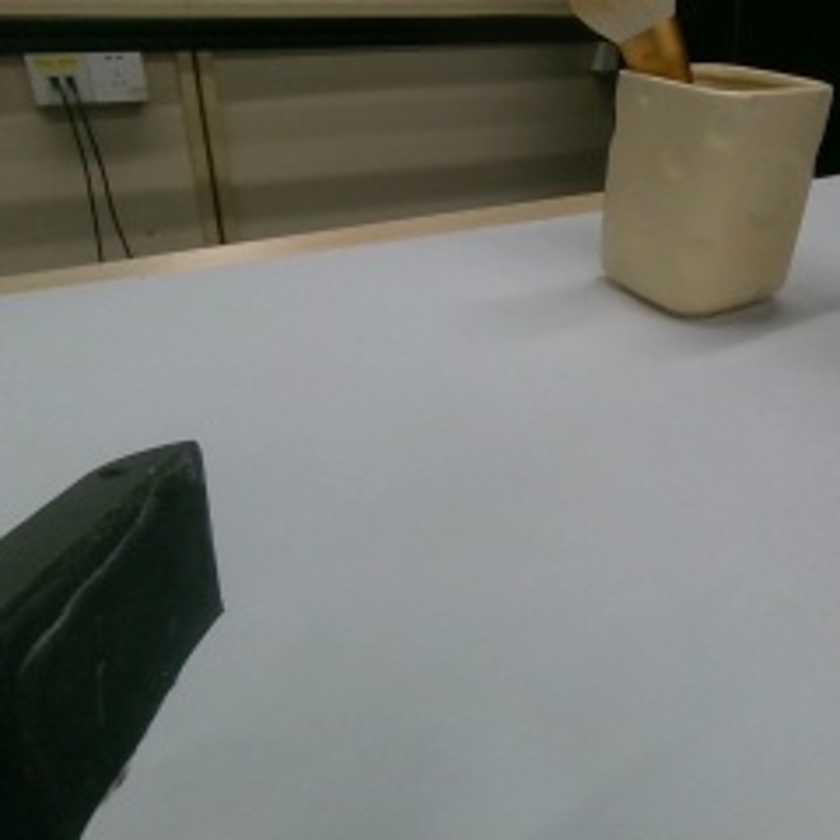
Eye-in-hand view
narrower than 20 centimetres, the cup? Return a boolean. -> True
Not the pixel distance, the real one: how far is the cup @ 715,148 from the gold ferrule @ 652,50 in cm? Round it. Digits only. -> 6
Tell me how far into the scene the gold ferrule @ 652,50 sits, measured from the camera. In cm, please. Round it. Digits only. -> 35
